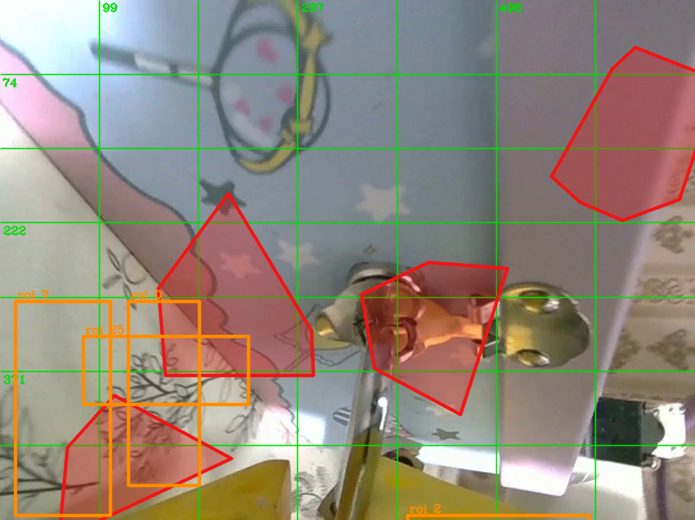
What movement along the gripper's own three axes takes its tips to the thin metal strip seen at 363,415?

0.5 cm to the right / 2.8 cm up / 1.5 cm back

